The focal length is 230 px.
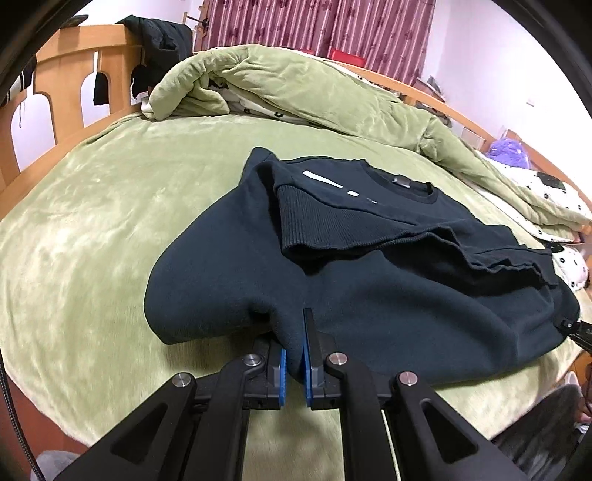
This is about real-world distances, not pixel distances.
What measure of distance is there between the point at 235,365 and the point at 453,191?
642mm

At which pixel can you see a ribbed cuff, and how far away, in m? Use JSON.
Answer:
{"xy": [315, 225], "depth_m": 0.155}

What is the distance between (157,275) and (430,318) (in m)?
0.202

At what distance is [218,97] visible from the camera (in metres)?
0.534

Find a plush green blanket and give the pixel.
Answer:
(92, 229)

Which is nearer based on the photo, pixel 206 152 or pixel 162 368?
pixel 162 368

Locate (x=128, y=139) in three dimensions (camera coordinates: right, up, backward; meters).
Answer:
(-0.405, 0.292, -0.397)

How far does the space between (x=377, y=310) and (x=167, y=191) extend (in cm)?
28.1

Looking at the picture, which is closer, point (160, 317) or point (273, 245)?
point (160, 317)

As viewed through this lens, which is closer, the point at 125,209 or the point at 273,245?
the point at 273,245

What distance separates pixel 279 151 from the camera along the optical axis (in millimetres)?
402

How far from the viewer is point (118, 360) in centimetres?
11.3

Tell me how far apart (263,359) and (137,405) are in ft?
0.359

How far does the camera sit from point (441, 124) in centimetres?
58.9

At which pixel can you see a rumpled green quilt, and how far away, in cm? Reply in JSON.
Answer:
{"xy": [296, 85], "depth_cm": 54.0}

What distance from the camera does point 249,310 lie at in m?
0.106

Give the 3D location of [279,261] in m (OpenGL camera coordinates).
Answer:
(-0.008, -0.003, -0.148)

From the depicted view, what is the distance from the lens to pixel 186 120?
518mm

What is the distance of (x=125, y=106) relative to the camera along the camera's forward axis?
1.621 feet

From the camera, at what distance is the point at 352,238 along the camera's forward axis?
15.7 centimetres
